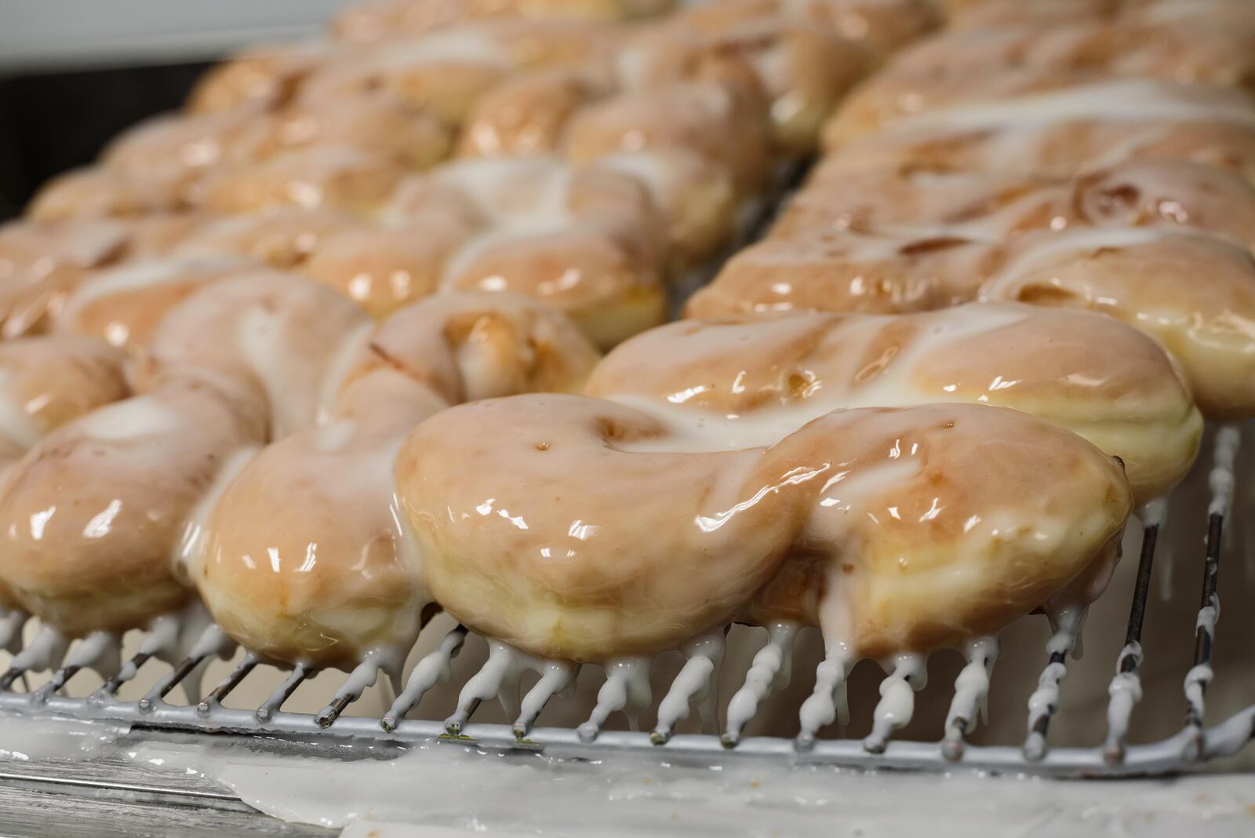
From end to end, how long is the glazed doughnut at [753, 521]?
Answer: 11.5cm
